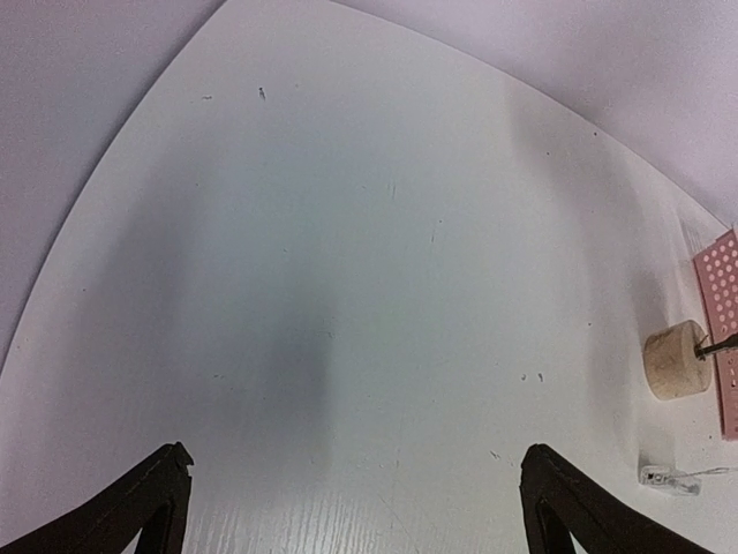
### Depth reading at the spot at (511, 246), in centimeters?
31.3 centimeters

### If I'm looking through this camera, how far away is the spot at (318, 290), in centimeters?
24.9 centimeters

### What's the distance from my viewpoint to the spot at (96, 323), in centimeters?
19.8 centimeters

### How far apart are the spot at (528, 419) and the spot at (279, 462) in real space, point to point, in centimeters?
17.8 centimeters

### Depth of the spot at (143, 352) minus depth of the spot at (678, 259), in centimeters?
-20.7 centimeters

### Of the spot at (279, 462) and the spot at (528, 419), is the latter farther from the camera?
yes

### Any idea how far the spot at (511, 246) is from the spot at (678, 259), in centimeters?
31.9 centimeters

